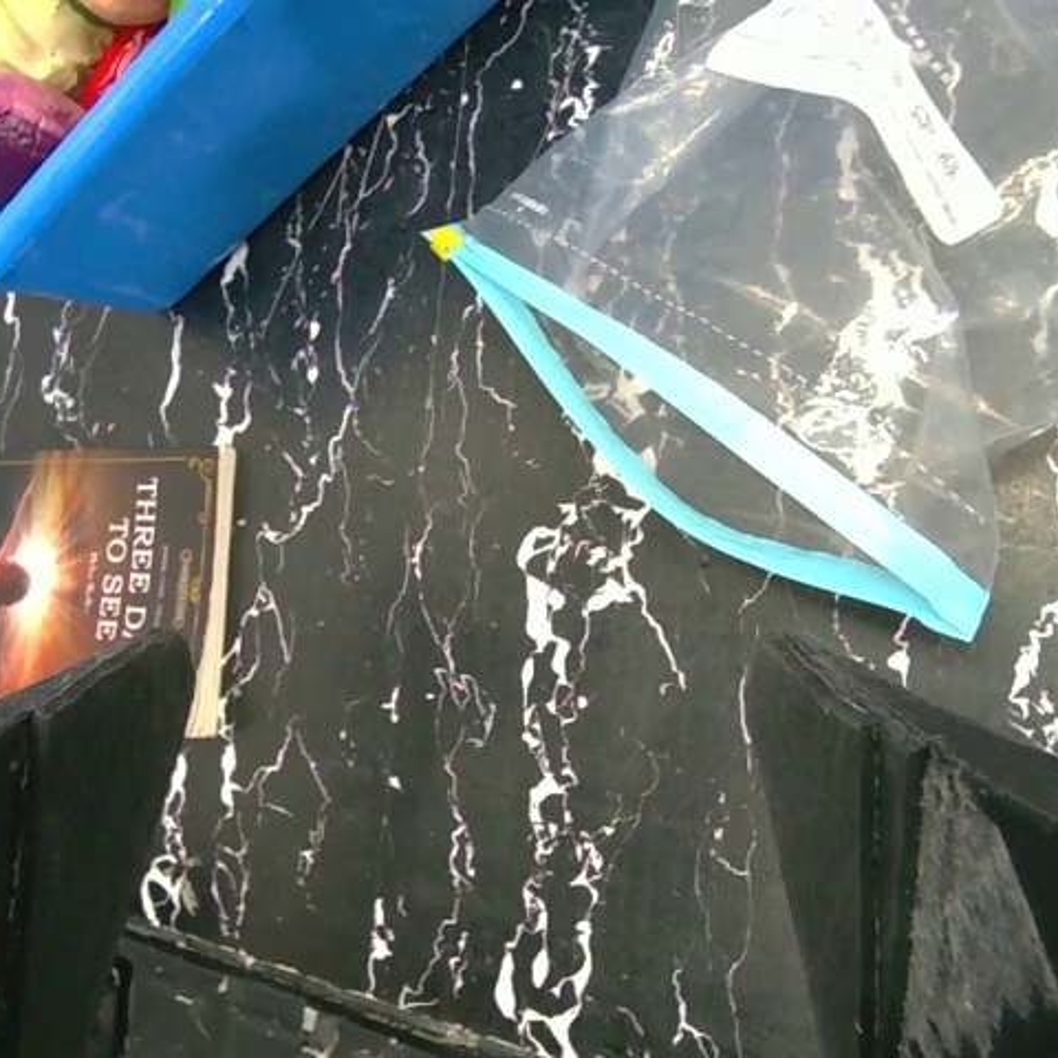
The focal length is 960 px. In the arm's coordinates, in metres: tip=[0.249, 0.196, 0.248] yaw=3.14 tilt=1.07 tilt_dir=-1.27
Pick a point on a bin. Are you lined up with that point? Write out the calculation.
Bin: at (261, 78)
Going straight down, the gripper lands at: (786, 647)
Gap right in the picture: about -0.176 m
Gap up in the picture: about 0.228 m
Picture right, in the arm's axes = (cos(yaw), sin(yaw)) = (cos(3.14), sin(3.14)) = (-1.000, 0.002)
Picture up, in the arm's axes = (-sin(yaw), cos(yaw)) = (-0.002, -1.000)
Move = gap right * picture right + gap up * picture up = -0.176 * (-1.000, 0.002) + 0.228 * (-0.002, -1.000) = (0.176, -0.228) m
Target = tip + move = (0.249, 0.196) + (0.176, -0.228) = (0.425, -0.032) m
Length of the move = sqrt(0.176^2 + (-0.228)^2) = 0.288 m
Lined up (within 0.02 m)? 0.288 >= 0.02, so no
